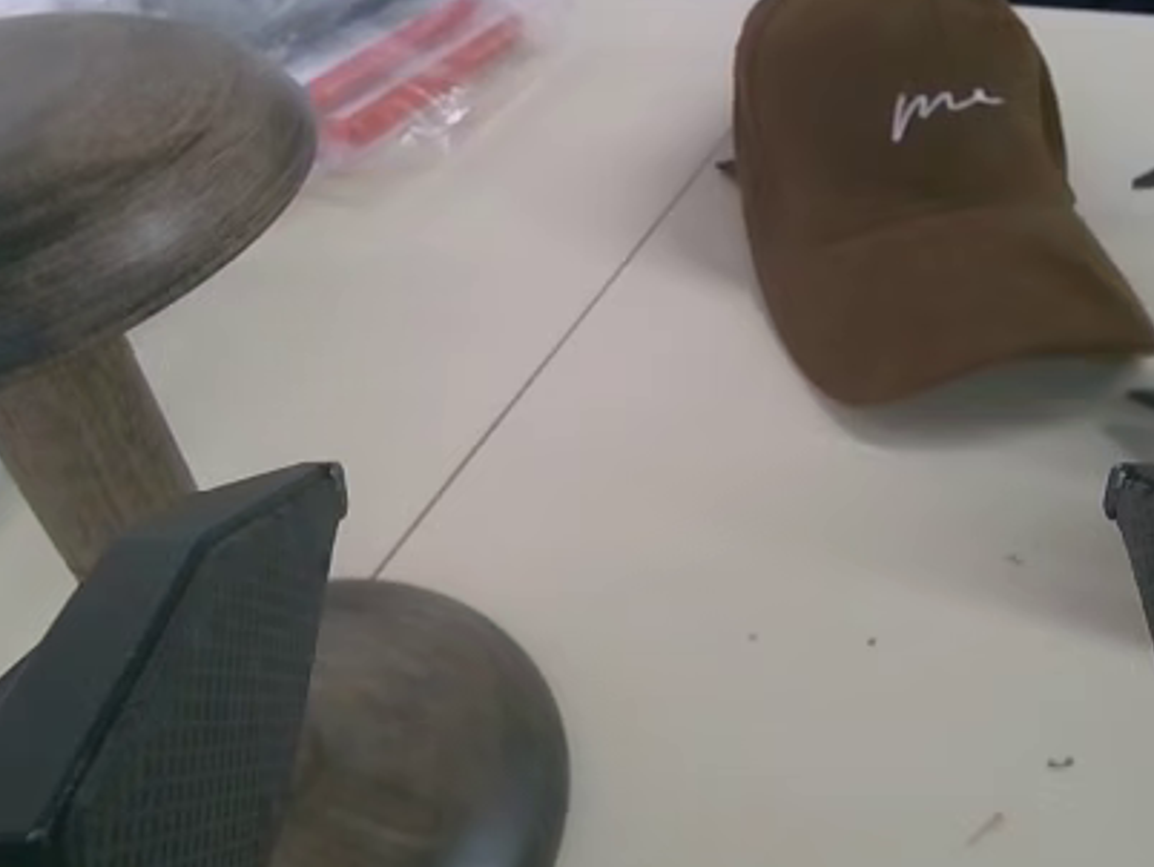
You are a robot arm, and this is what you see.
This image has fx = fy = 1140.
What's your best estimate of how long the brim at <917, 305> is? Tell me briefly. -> Probably 124 mm.
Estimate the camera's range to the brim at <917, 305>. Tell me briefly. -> Around 397 mm.
